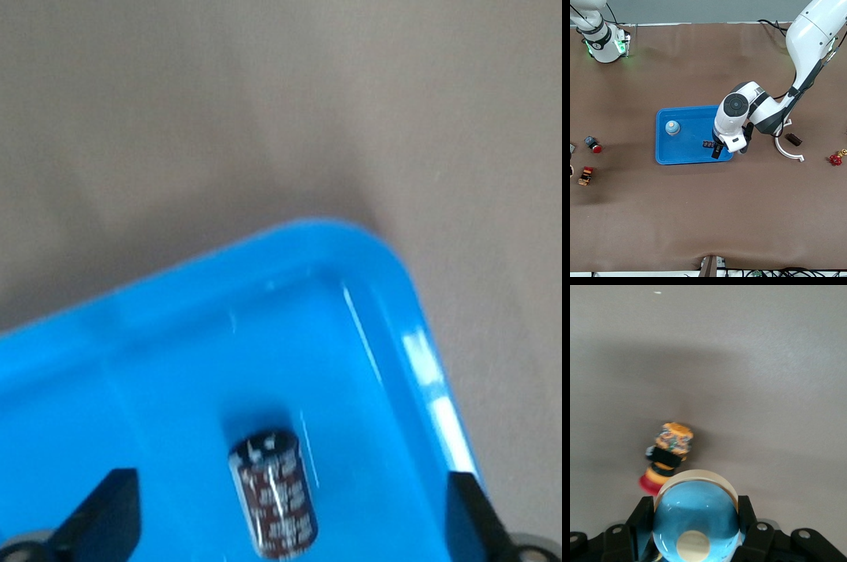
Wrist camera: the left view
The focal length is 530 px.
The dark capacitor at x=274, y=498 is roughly 2.7 centimeters across.
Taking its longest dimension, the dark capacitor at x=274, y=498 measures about 5.3 centimeters.
